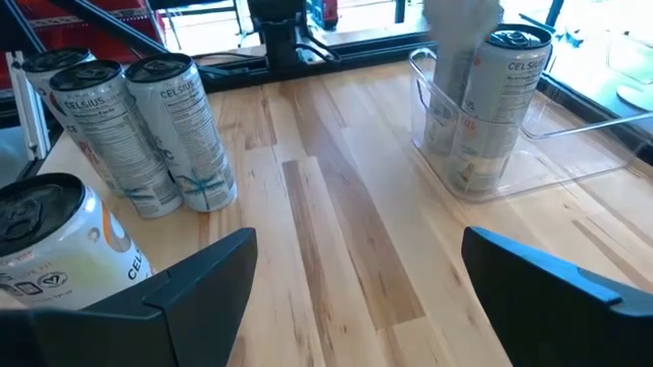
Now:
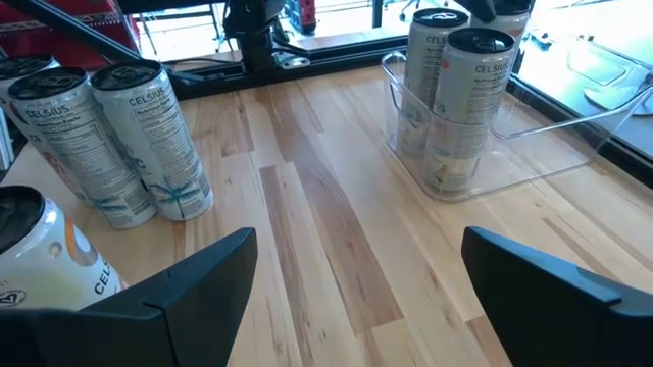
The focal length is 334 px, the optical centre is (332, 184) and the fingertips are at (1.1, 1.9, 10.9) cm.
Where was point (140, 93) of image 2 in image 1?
[171, 86]
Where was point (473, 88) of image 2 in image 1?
[506, 85]
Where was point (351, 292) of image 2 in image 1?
[372, 287]
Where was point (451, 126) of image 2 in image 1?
[480, 125]
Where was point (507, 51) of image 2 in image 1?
[544, 47]
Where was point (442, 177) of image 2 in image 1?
[468, 177]
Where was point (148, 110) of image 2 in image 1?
[178, 103]
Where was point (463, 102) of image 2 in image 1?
[494, 100]
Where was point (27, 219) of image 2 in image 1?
[68, 205]
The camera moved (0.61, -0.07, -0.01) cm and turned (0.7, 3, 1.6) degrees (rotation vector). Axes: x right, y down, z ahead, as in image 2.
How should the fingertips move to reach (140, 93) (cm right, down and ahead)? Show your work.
In image 1: (171, 86)
Lens distortion: small
Corrected for the turn = (171, 86) rotated by (-0.7, -3, -1.6) degrees = (147, 93)
Disparity in x = 147 - 140 = 7 px, too small to triangulate
Estimated depth ≈ 25.6 cm
Right of the camera ≈ -15.0 cm
Down from the camera ≈ -7.1 cm
Offset = (right, down, depth) - fingertips = (-15.0, -7.1, 25.6) - (1.1, 1.9, 10.9) = (-16.1, -9.0, 14.7) cm
If I closed now, would that point be between the fingertips? no
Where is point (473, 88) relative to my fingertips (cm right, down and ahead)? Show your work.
In image 1: (506, 85)
Lens distortion: small
Corrected for the turn = (506, 85) rotated by (-0.7, -3, -1.6) degrees = (481, 87)
Disparity in x = 481 - 473 = 8 px, too small to triangulate
Estimated depth ≈ 27.6 cm
Right of the camera ≈ 11.8 cm
Down from the camera ≈ -8.0 cm
Offset = (right, down, depth) - fingertips = (11.8, -8.0, 27.6) - (1.1, 1.9, 10.9) = (10.7, -9.9, 16.7) cm
If I closed now, would that point be between the fingertips? no
